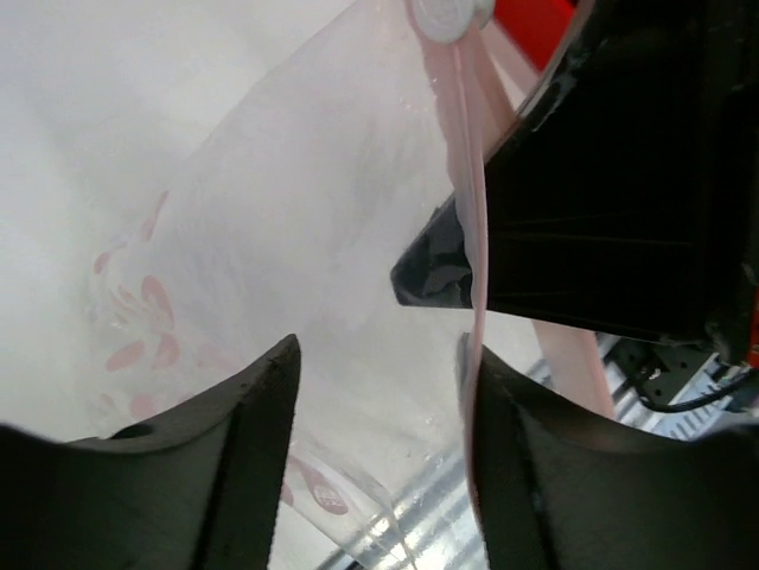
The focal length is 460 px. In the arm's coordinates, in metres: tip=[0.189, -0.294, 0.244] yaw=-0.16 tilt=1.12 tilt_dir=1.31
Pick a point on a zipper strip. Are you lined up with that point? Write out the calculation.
Zipper strip: at (472, 238)
Spot straight below the gripper: (322, 376)
Gap right in the image ≈ 0.020 m
Gap up in the image ≈ 0.026 m
Image right, in the arm's axes = (cos(yaw), sin(yaw)) = (cos(-0.16), sin(-0.16)) = (0.987, -0.159)
Image up, in the arm's axes = (-sin(yaw), cos(yaw)) = (0.159, 0.987)
Move = gap right × image right + gap up × image up = 0.020 × (0.987, -0.159) + 0.026 × (0.159, 0.987) = (0.024, 0.022) m
Target = tip + move = (0.189, -0.294) + (0.024, 0.022) = (0.213, -0.272) m
Length of the move = √(0.024² + 0.022²) = 0.033 m
Lined up (within 0.02 m)? 0.033 ≥ 0.02, so no
